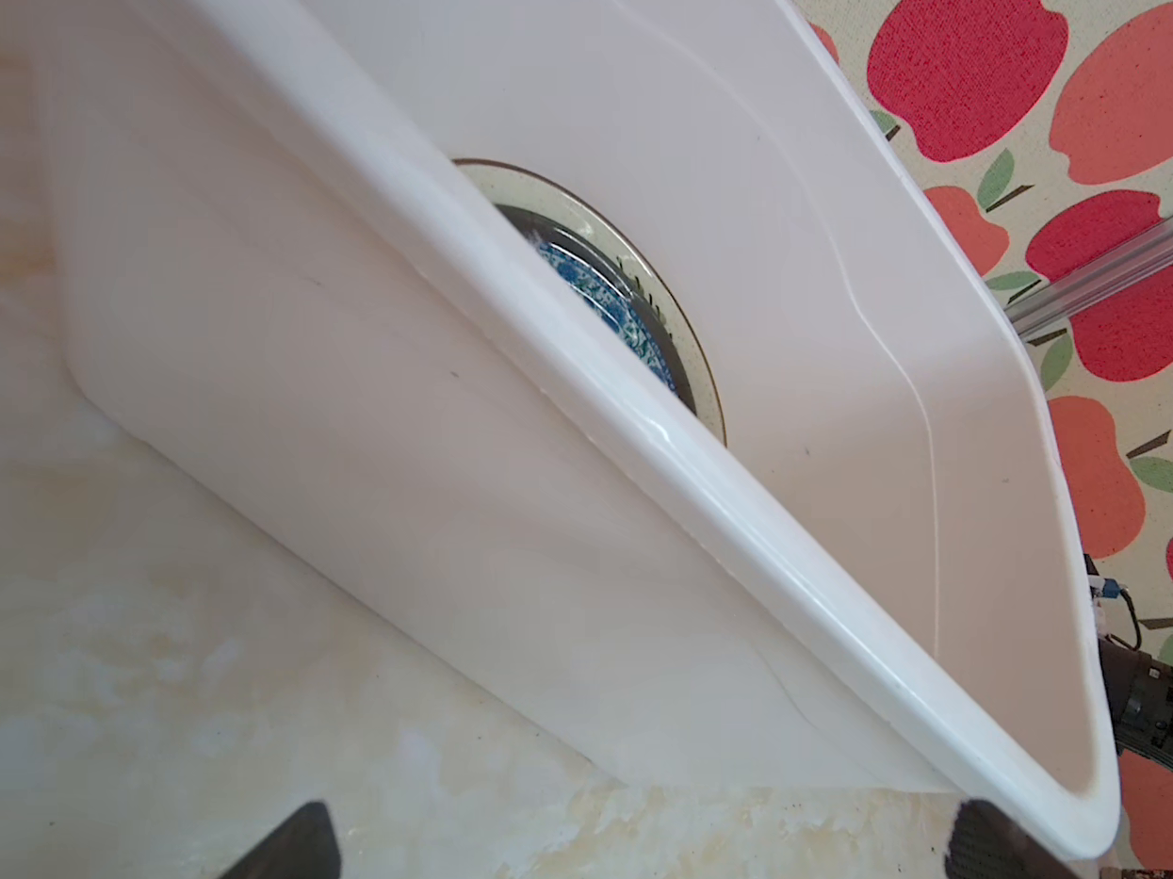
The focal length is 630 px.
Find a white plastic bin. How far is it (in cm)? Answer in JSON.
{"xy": [802, 608], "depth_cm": 11.9}
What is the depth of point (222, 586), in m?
0.208
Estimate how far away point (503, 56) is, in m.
0.278
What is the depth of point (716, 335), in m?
0.355
